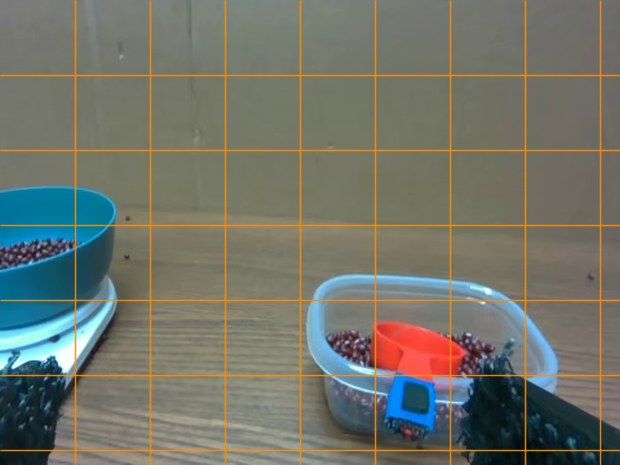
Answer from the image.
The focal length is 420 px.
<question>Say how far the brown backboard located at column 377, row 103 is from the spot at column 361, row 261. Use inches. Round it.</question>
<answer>8 inches</answer>
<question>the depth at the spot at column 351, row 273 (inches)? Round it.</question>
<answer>20 inches</answer>
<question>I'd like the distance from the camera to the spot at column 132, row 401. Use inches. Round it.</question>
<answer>12 inches</answer>
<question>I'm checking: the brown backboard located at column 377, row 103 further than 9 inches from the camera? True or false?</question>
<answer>true</answer>
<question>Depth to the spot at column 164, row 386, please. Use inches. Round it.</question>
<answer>13 inches</answer>
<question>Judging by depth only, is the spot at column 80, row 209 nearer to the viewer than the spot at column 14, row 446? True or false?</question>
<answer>false</answer>
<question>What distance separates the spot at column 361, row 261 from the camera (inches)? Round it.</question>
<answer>21 inches</answer>
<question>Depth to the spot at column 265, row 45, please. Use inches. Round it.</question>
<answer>21 inches</answer>
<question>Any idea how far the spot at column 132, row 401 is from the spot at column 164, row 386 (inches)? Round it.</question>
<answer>1 inch</answer>
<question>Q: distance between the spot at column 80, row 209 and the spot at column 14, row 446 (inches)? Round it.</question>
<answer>15 inches</answer>
